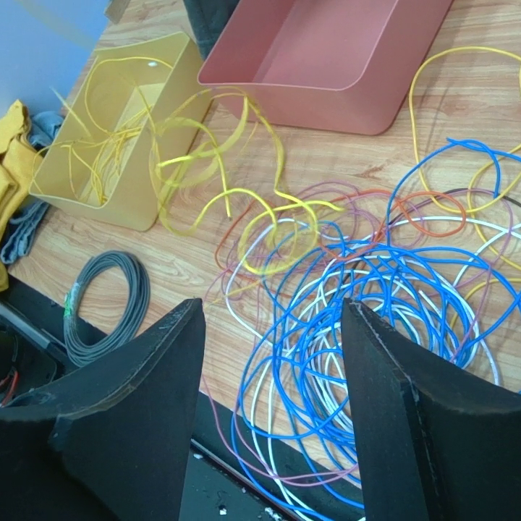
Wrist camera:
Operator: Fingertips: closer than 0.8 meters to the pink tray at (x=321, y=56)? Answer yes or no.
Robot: yes
